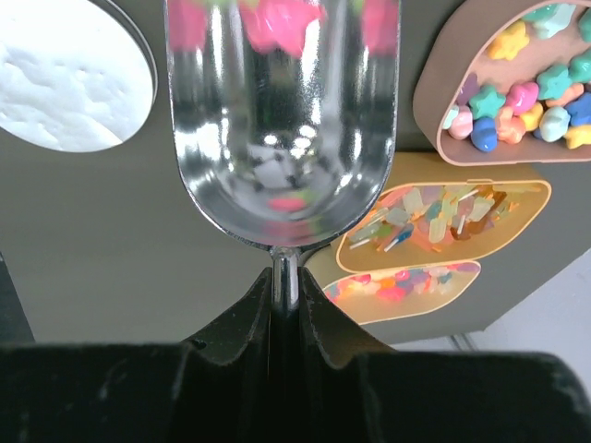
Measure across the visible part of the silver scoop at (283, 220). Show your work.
True span: about 6.9 cm
Endpoints: (283, 50), (283, 314)
Apparent span = 314 - 50 = 264 px
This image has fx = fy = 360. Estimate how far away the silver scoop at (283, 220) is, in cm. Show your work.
Depth = focal length * true span / apparent span = 360 * 6.9 / 264 = 9.4 cm
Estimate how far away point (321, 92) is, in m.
0.092
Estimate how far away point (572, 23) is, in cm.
22.6
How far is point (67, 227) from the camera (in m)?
0.248
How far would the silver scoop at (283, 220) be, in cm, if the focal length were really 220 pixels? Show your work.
Depth = focal length * true span / apparent span = 220 * 6.9 / 264 = 5.8 cm
